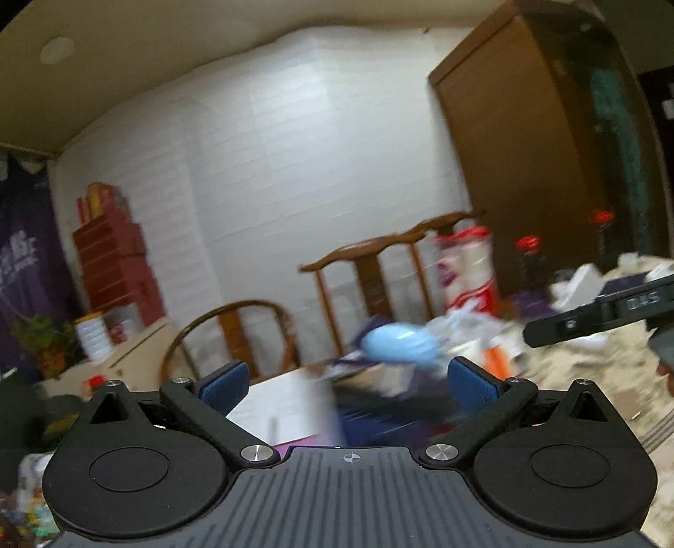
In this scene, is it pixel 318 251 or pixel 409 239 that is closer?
pixel 409 239

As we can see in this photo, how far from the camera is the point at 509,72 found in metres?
0.98

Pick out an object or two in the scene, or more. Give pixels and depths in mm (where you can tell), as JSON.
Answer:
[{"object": "cluttered worktop", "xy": [598, 370], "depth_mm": 389}, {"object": "light blue toy", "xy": [398, 342], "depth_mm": 307}, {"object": "dark purple carton", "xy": [379, 415]}, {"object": "brown cabinet", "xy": [526, 168], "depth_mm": 1167}, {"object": "white box", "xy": [282, 410]}]

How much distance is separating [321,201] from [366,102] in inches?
23.95

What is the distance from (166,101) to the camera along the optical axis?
1.31m

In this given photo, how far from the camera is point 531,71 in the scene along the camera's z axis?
86.7cm

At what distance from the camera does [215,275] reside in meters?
1.54

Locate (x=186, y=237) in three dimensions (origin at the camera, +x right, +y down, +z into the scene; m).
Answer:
(-0.864, -0.237, 1.486)

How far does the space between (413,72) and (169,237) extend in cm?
168.8

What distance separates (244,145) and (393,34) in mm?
1160

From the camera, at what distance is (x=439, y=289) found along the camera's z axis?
1.66m

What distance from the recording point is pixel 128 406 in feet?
0.23

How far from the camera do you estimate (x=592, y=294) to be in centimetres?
52.1

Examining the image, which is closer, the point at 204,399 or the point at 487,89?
the point at 204,399

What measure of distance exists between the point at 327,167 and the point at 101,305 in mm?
1288

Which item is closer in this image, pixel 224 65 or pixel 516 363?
pixel 516 363

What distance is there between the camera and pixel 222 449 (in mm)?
61

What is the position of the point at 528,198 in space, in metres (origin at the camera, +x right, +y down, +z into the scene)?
(0.811, -0.384, 1.233)
